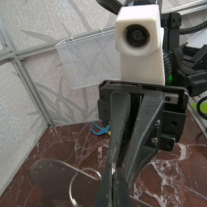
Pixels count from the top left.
From the viewpoint of this photo, the spot at (x=154, y=154) is 15.1 centimetres away.
Comparing how far the spot at (x=39, y=94) and the spot at (x=153, y=182) are from the camera, the farther is the spot at (x=39, y=94).
In camera coordinates, the spot at (x=166, y=27) has a depth of 19.1 centimetres.
The spot at (x=154, y=154) and the spot at (x=39, y=94) are 75.0 centimetres apart.
The scene depth at the spot at (x=52, y=76) is 72.7 centimetres.
The spot at (x=94, y=145) sits 59.3 centimetres from the camera.
